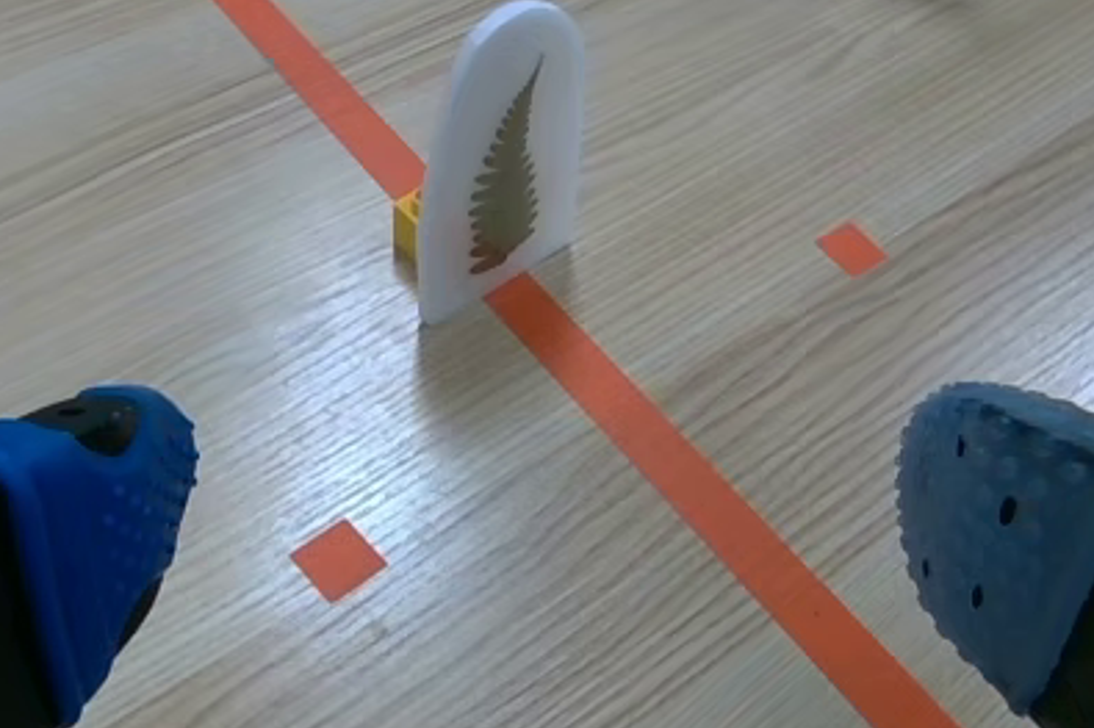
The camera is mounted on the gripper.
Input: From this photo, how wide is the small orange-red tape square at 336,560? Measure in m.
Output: 0.019 metres
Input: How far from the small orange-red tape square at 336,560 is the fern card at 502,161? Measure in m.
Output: 0.123 metres
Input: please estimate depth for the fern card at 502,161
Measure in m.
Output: 0.311 metres
